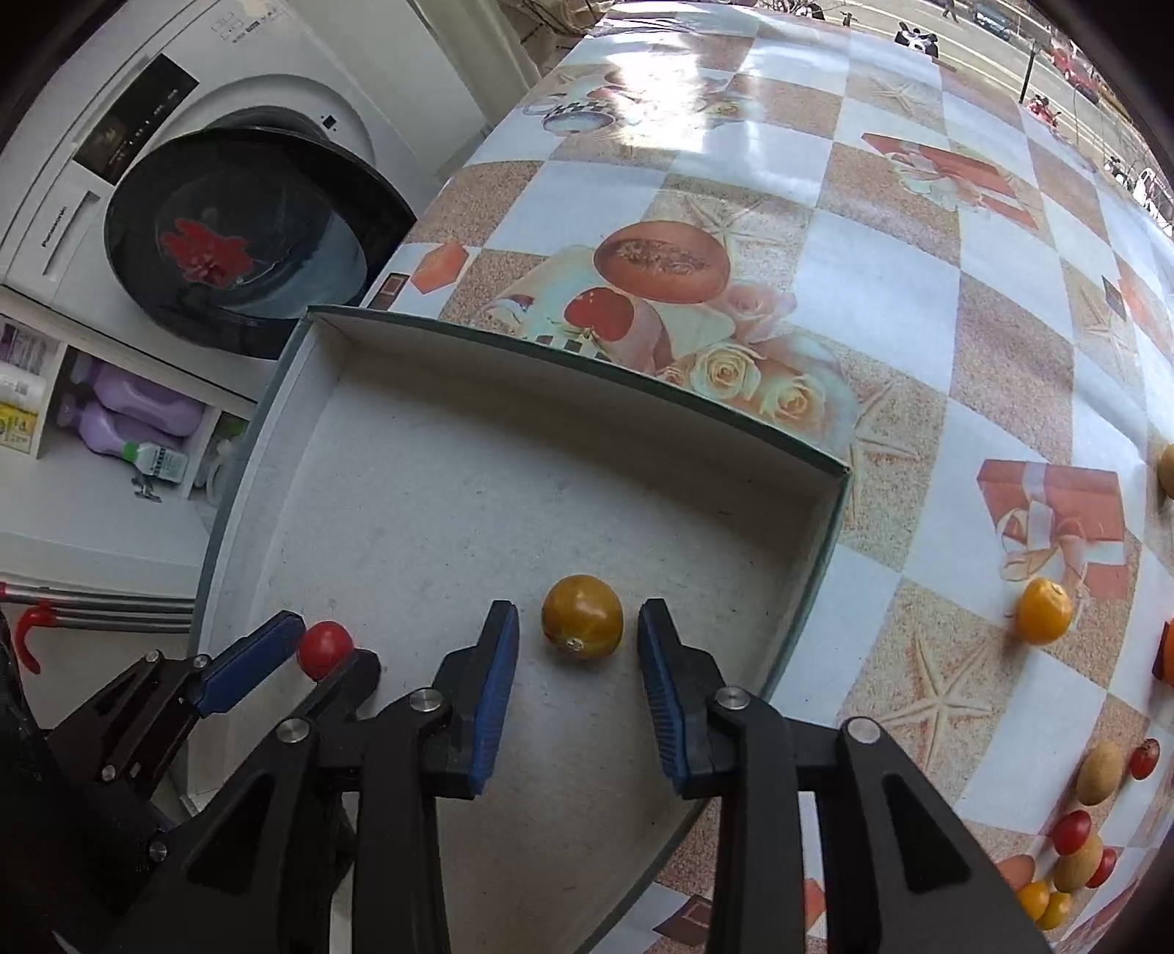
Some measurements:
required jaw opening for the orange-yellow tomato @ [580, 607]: 21 millimetres
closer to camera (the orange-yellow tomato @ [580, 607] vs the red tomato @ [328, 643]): the orange-yellow tomato
